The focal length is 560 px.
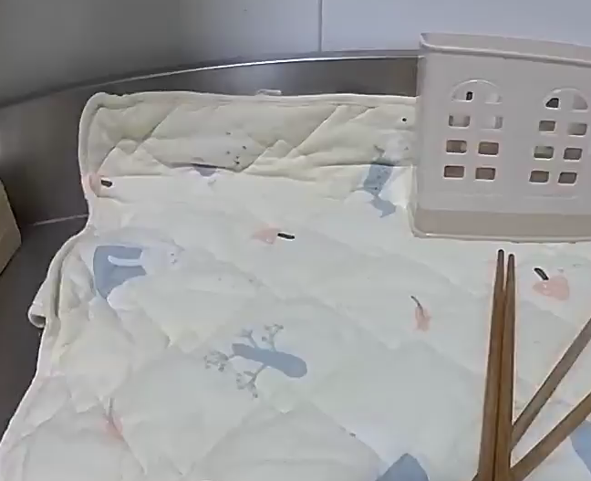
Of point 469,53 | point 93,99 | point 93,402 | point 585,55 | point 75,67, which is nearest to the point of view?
point 93,402

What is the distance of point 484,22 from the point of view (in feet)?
1.515

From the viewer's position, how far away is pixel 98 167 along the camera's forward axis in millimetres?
478

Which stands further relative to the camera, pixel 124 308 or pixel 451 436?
pixel 124 308

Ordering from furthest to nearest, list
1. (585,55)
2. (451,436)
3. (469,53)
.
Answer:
(585,55), (469,53), (451,436)

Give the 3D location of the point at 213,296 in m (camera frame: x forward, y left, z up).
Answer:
(0.363, 0.054, -0.034)

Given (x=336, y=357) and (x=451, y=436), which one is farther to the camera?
(x=336, y=357)

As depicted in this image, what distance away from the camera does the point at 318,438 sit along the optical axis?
0.258 metres

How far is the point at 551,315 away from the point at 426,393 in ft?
0.343

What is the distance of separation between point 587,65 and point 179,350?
0.312m

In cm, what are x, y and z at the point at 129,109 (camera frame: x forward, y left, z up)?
(45.0, 14.3, 11.0)

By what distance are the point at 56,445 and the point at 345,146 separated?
319 mm

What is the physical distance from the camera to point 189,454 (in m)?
0.256

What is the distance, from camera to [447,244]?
0.399m

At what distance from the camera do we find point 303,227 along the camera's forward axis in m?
0.430

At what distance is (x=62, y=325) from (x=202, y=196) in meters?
0.172

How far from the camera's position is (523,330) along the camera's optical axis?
12.15 inches

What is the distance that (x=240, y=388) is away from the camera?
0.957 feet

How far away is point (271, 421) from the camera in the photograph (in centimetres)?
27.0

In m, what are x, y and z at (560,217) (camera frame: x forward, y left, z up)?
(0.385, -0.194, 0.021)

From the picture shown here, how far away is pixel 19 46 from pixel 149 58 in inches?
5.37

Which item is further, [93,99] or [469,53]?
[93,99]

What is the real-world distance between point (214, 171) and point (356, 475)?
30.8cm
